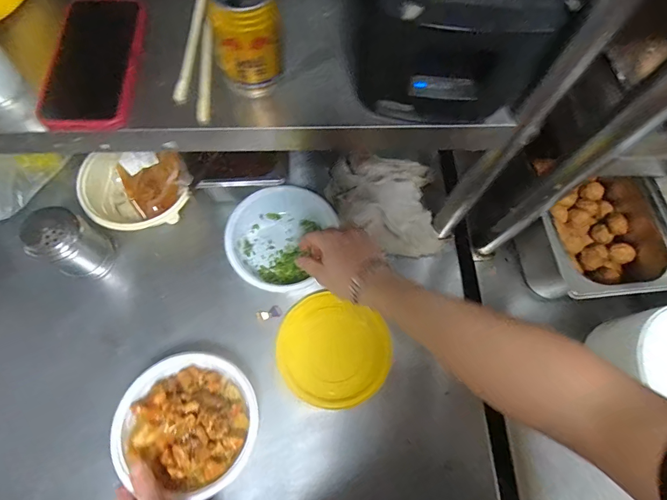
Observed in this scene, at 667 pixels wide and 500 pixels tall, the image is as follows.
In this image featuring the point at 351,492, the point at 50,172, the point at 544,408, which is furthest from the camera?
the point at 50,172

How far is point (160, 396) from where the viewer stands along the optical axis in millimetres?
499

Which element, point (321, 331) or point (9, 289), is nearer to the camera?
point (321, 331)

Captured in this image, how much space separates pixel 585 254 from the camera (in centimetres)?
59.7

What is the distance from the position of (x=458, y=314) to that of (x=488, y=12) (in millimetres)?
259

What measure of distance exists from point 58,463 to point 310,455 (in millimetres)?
330

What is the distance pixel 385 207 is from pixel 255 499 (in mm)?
449

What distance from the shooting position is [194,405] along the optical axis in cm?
48.8

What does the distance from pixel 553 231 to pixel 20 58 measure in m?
0.680

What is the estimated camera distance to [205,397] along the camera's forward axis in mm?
501

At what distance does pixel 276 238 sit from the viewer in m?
0.640

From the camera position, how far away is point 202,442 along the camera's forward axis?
0.468 meters

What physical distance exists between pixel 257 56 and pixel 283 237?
32.1 centimetres

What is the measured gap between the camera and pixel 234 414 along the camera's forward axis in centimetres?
49.6

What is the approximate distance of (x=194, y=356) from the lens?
20.72 inches

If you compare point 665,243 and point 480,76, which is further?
point 665,243

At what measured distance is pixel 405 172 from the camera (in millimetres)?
668

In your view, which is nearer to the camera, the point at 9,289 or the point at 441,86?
the point at 441,86

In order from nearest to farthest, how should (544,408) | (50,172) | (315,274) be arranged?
(544,408) < (315,274) < (50,172)

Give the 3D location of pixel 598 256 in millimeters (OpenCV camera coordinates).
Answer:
(401, 10, 595)

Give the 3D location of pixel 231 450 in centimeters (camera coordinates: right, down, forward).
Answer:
(-12.4, 24.5, 47.9)

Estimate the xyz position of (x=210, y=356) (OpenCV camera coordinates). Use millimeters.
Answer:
(-165, 143, 526)

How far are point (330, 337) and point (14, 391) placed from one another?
43.7cm
